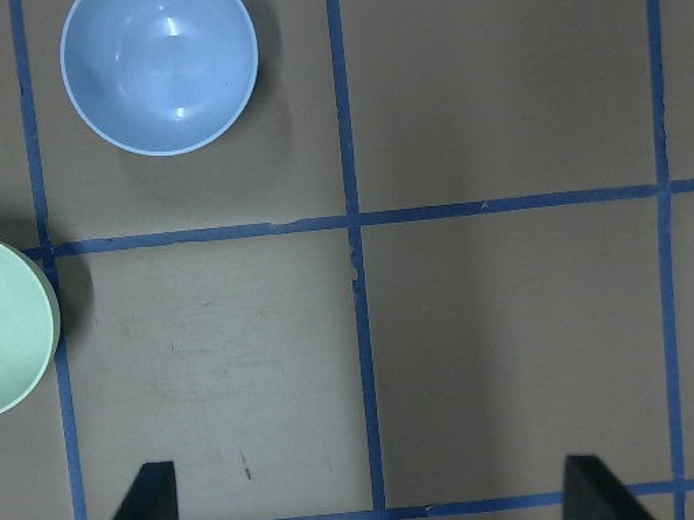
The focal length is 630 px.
How much is the distance from the spot at [465, 456] to the spot at [12, 23], in mm? A rough figure will do.
=> Looks like 491 mm.
Find the depth of the spot at [140, 425]. Give it in mm. A rough figure will do.
=> Close to 505 mm.
How far is the spot at [465, 456] from me, looking through this camera, in mm? A rough figure will do.
=> About 516 mm from the camera.
What is the distance between the camera and the spot at [93, 489], in mm? A rough figure will do.
=> Around 508 mm.
What is the depth value of the spot at [12, 23], in mm? A rough figure will do.
=> Roughly 472 mm from the viewpoint.
How far away does the spot at [549, 490] sit from the point where this was shot, in mm? A rough figure will do.
=> Depth: 521 mm.
What's the distance from my viewpoint to the spot at [435, 48], in mm? A rough figure will do.
=> That's 486 mm.
